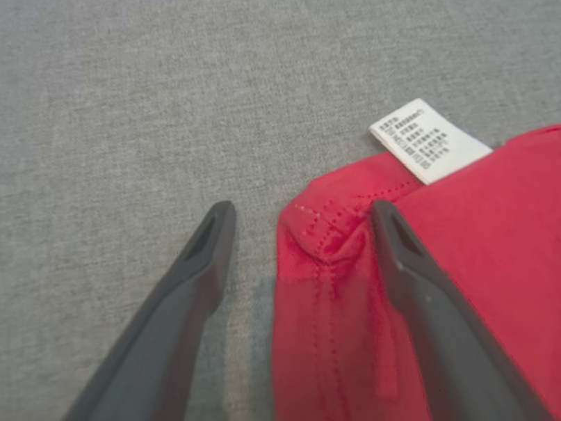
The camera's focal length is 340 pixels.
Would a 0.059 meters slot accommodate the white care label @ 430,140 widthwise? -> yes
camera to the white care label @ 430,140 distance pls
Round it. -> 11 centimeters
